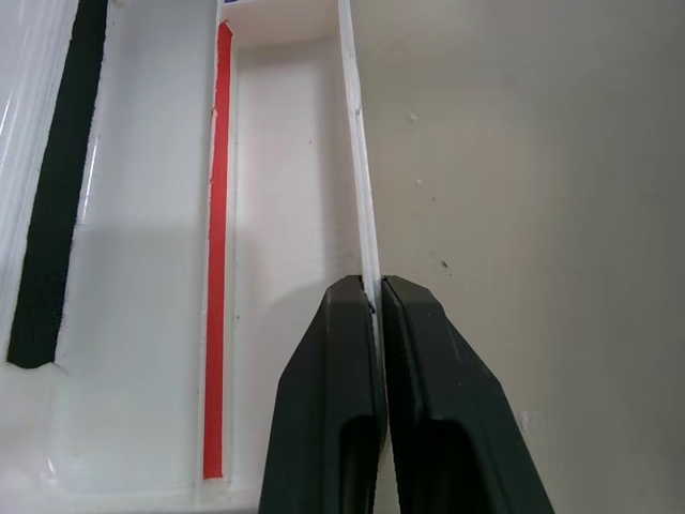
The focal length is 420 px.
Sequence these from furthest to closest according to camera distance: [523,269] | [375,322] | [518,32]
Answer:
1. [518,32]
2. [523,269]
3. [375,322]

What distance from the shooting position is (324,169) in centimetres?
12.5

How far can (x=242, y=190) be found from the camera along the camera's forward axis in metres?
0.122

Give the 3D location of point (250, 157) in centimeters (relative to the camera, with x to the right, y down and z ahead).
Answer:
(-2.7, -3.0, 12.6)

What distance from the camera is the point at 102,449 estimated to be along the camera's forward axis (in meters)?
0.101

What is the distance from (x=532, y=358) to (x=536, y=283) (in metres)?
0.020

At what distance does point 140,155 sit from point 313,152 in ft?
0.169

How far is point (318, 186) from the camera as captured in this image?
0.123 m

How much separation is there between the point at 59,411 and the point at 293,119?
102 millimetres

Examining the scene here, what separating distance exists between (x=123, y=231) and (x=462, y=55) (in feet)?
0.395

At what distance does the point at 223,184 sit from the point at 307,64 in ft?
0.164

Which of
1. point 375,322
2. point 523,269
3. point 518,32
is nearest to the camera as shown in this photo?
point 375,322

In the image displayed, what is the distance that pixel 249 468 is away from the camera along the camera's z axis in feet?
0.314

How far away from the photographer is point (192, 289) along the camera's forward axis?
11.3 cm

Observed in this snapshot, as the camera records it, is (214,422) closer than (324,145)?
Yes

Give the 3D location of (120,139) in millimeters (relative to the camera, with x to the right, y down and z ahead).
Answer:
(-67, -36, 127)

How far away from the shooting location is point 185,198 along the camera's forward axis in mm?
122

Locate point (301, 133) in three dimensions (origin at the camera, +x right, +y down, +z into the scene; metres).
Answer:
(-0.012, -0.038, 0.129)

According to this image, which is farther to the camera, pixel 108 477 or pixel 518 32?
pixel 518 32

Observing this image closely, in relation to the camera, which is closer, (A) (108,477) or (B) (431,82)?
(A) (108,477)

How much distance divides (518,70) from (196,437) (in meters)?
0.145

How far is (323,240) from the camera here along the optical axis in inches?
4.64

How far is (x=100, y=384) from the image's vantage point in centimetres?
10.6
